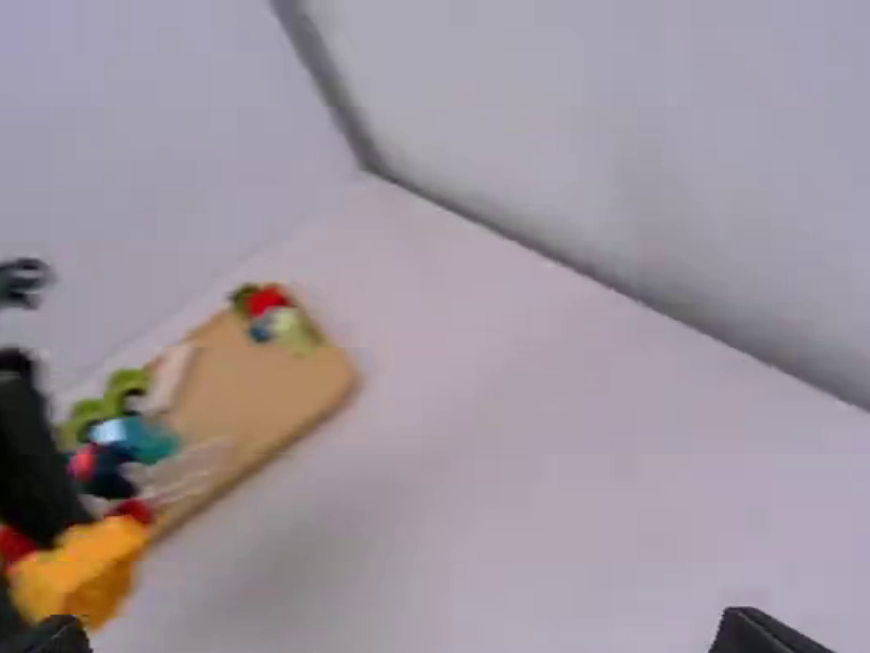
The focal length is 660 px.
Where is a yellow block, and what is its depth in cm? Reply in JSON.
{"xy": [84, 577], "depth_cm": 20.6}
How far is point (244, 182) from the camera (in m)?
0.785
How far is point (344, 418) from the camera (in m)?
0.502
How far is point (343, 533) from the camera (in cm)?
41.9
